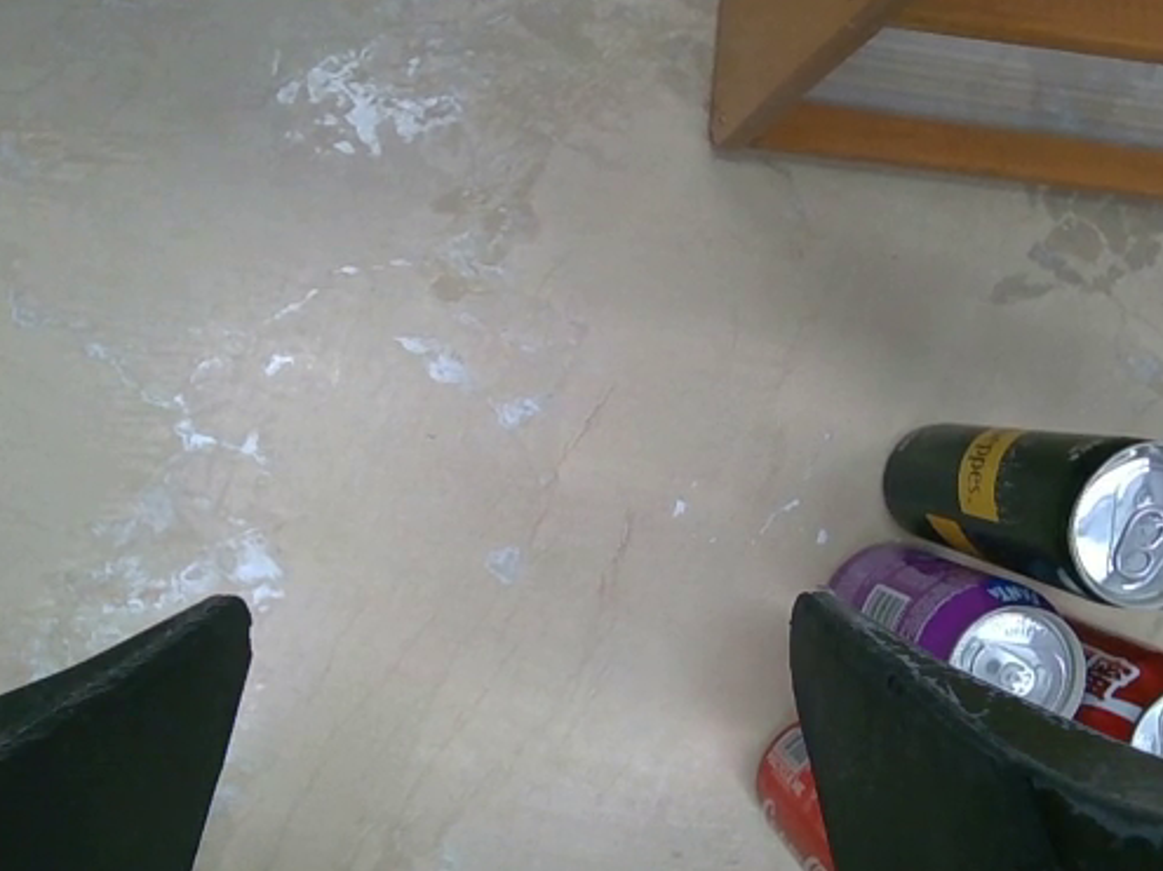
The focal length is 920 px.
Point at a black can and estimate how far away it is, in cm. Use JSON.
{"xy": [1112, 522], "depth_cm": 29.5}
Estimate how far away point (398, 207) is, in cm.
40.1
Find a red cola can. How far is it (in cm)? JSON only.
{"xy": [1154, 700], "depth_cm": 33.7}
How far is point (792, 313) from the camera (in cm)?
42.6
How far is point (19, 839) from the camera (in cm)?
8.8
